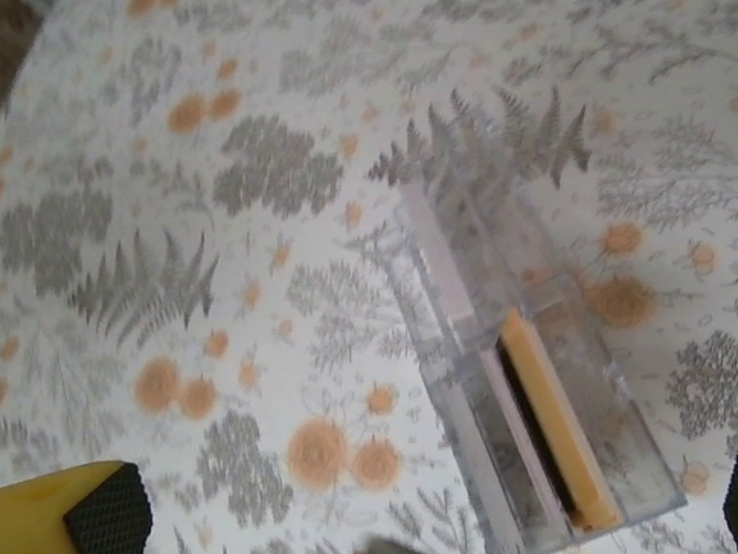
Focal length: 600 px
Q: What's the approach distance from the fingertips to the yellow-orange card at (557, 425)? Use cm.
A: About 12.3 cm
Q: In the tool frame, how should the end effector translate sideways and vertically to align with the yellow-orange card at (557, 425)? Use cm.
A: Right by 5.2 cm / down by 9.5 cm
